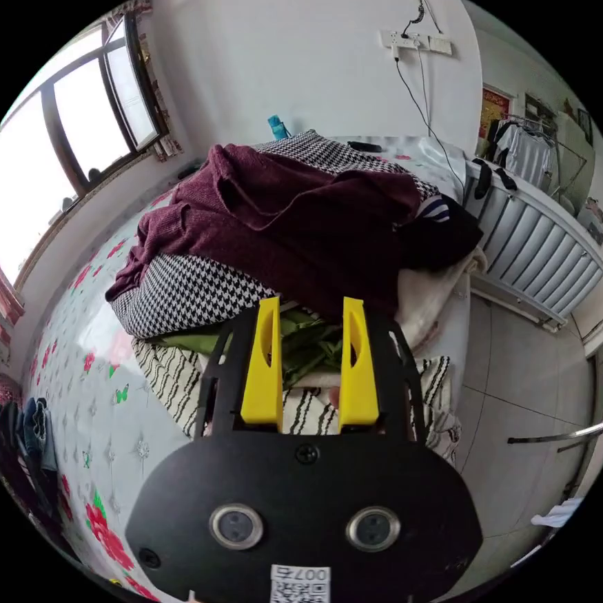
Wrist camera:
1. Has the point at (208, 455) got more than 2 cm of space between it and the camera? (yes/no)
Yes.
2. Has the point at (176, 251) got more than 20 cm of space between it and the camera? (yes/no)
Yes.
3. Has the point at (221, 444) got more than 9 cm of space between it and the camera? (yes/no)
No.
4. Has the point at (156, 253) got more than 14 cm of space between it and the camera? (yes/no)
Yes.
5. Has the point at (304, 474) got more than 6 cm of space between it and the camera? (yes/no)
No.
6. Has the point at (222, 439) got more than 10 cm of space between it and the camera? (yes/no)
No.
